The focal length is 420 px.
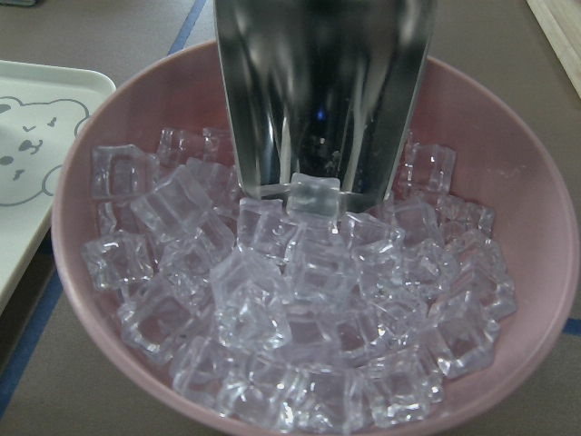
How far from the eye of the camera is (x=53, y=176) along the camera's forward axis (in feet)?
0.925

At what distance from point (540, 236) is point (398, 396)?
92mm

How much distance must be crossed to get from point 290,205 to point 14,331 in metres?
0.162

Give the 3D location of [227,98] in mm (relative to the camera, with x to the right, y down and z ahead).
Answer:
(-28, -54, 188)

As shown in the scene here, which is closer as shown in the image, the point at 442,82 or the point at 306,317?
the point at 306,317

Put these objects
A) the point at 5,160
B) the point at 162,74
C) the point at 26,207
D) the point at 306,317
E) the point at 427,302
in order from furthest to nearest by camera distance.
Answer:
the point at 5,160 → the point at 26,207 → the point at 162,74 → the point at 427,302 → the point at 306,317

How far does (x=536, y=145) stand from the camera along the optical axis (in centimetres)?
18.5

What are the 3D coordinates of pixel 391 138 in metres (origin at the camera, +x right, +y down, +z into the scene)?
(0.047, -0.038, 0.196)

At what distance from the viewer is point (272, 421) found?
12.7 centimetres

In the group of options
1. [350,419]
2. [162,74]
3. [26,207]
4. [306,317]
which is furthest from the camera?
[26,207]

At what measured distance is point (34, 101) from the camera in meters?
0.322

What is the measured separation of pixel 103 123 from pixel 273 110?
75 mm

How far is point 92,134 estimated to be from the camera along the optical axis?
179 millimetres

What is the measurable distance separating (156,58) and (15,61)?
11.6 centimetres

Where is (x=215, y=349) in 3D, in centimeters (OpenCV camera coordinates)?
(-2.7, 4.6, 15.1)

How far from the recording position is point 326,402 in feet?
0.461

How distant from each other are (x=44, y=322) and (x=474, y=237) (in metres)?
0.225

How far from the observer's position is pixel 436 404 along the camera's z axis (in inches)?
5.41

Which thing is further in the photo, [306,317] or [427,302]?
[427,302]

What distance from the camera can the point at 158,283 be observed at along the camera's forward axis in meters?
0.163

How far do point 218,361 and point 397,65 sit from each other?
0.464 ft

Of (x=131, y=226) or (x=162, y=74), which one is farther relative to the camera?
(x=162, y=74)

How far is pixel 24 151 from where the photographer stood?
11.55 inches
